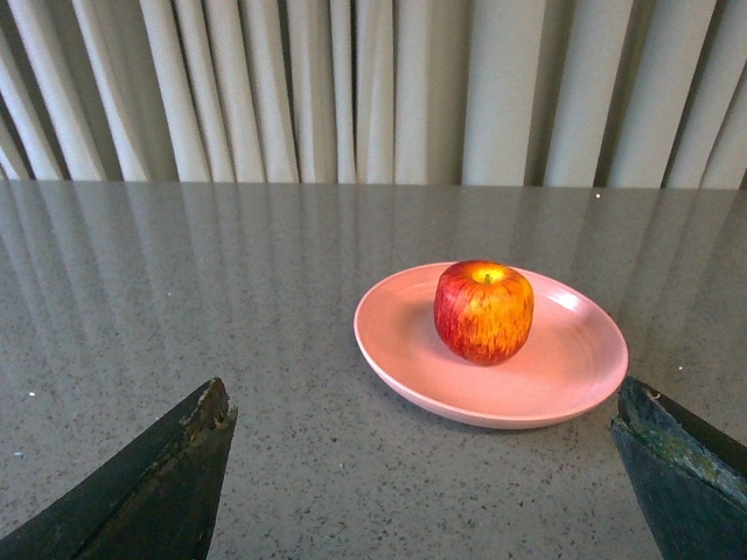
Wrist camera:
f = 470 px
1. Tell me the distance from the camera to the shallow pink plate @ (569,366). Measure in centimeters.
33.6
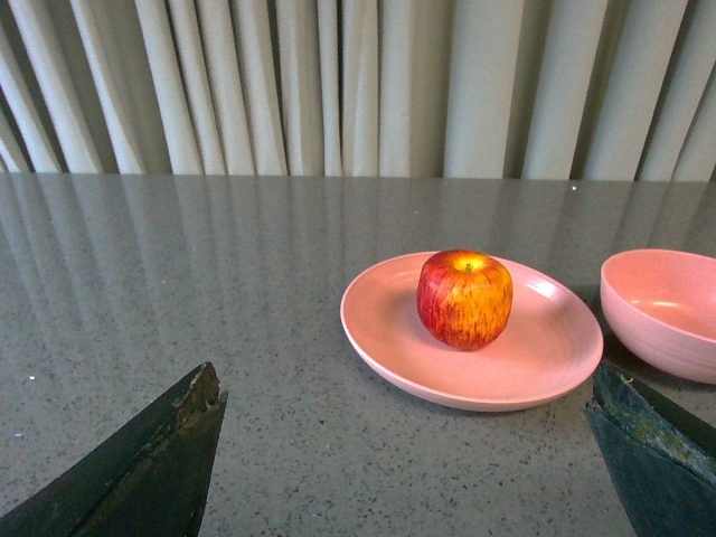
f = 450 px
2. Tell me the distance from the camera to the bowl @ (657,293). Measure in centimeters.
37.9
